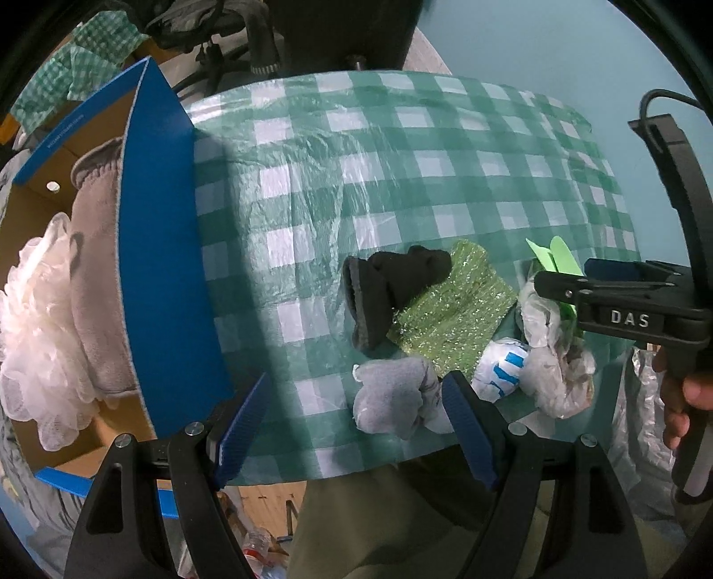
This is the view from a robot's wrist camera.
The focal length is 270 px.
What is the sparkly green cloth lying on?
A checked tablecloth

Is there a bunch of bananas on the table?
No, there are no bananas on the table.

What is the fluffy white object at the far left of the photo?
It is a mesh bath pouf.

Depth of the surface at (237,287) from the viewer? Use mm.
199 millimeters.

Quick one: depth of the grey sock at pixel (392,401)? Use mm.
154 millimeters.

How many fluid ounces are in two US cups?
There are 16 US fluid ounces in two US cups.

